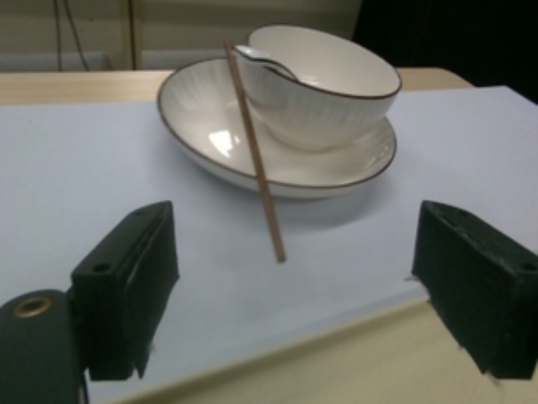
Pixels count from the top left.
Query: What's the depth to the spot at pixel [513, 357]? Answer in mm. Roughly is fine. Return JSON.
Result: {"answer_mm": 68}
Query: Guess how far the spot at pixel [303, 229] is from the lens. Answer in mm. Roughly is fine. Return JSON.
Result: {"answer_mm": 235}
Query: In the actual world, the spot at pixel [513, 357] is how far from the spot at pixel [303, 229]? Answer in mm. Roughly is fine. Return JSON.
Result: {"answer_mm": 169}
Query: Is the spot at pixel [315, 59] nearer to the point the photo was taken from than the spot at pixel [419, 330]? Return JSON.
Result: {"answer": false}
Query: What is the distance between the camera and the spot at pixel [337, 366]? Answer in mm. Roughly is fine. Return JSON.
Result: {"answer_mm": 169}
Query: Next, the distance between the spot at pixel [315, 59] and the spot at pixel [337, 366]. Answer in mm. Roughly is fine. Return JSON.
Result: {"answer_mm": 233}
